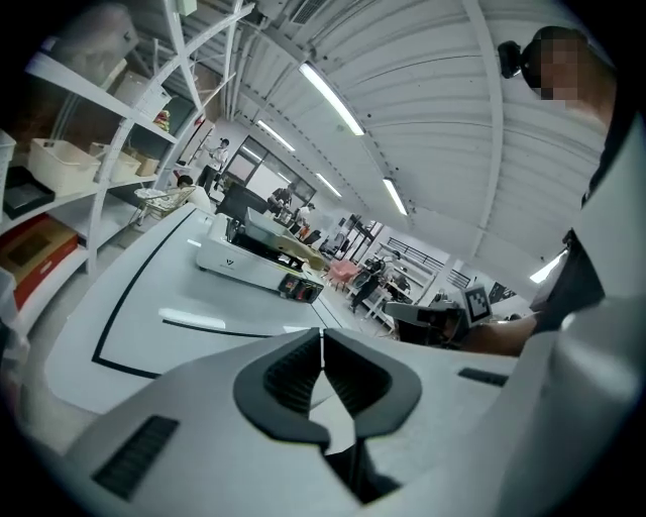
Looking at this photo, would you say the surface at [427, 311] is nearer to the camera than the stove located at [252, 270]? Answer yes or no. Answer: Yes
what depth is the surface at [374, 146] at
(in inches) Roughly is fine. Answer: Approximately 87 in
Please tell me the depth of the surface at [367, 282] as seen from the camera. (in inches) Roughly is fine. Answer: Approximately 129 in
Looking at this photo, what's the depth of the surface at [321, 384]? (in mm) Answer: Approximately 217 mm
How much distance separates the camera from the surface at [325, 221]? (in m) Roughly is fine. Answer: Approximately 4.66 m
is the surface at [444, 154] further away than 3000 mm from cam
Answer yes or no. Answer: No
